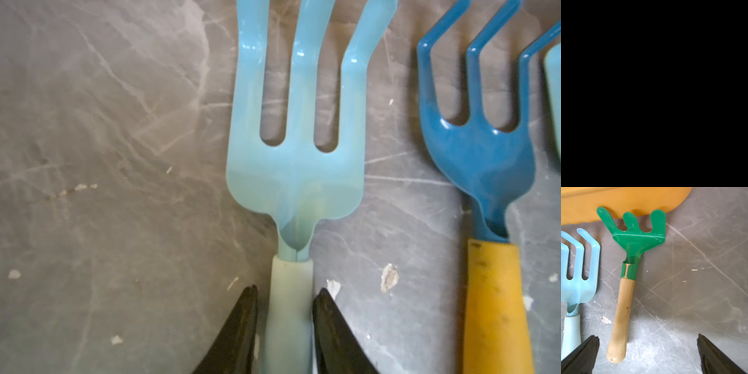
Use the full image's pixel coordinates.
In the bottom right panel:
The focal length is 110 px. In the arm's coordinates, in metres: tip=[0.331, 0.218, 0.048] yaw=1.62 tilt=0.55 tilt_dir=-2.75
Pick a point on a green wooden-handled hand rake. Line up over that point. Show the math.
Green wooden-handled hand rake: pixel (625, 300)
Spot straight below the gripper: (651, 323)
Offset right in the image ≈ -0.028 m
Offset up in the image ≈ 0.029 m
Image right, in the arm's axes = (cos(yaw), sin(yaw)) = (cos(1.62), sin(1.62)) = (-0.049, 0.999)
Image up, in the arm's axes = (-sin(yaw), cos(yaw)) = (-0.999, -0.049)
Move = offset right * image right + offset up * image up = -0.028 * (-0.049, 0.999) + 0.029 * (-0.999, -0.049) = (-0.028, -0.029) m
Target = tip + move = (0.331, 0.218) + (-0.028, -0.029) = (0.303, 0.189) m
Length of the move = sqrt((-0.028)^2 + (-0.029)^2) = 0.040 m
Lined up already (within 0.02 m)? 0.040 >= 0.02, so no
